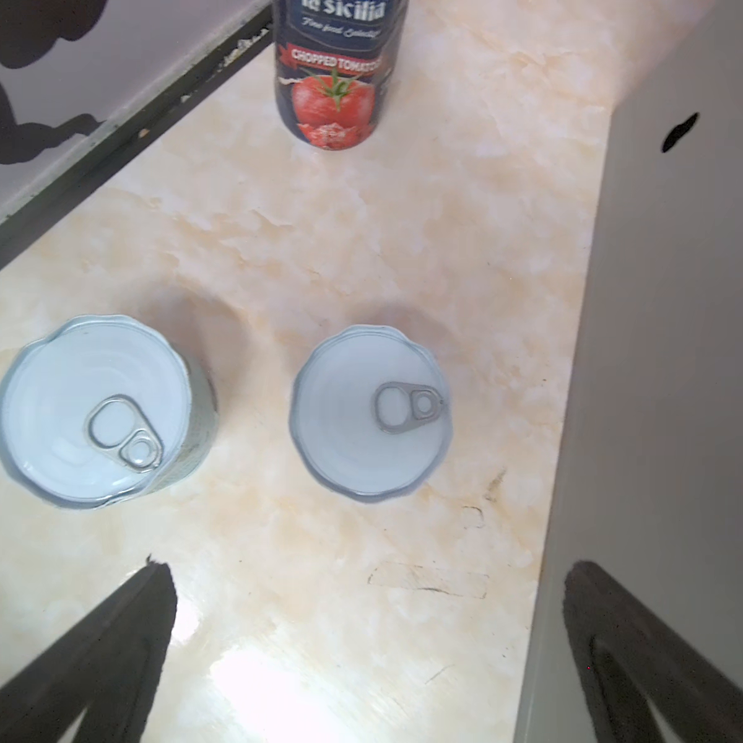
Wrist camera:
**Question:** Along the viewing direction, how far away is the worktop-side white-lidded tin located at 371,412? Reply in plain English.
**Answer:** I'd estimate 185 millimeters.

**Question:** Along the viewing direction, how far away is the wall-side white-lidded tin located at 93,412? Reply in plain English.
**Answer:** I'd estimate 167 millimeters.

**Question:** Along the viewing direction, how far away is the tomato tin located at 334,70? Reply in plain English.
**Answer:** I'd estimate 217 millimeters.

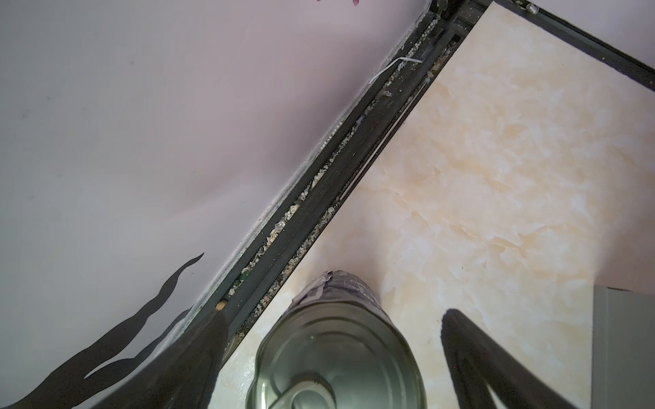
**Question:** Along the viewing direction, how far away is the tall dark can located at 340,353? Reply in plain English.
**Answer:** I'd estimate 97 millimeters.

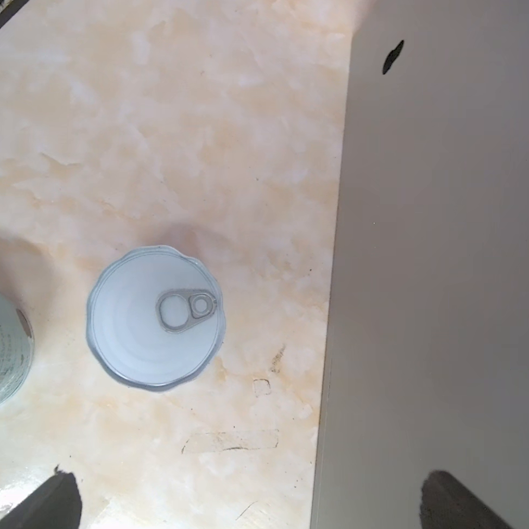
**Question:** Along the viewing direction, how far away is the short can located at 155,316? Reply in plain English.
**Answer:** I'd estimate 198 millimeters.

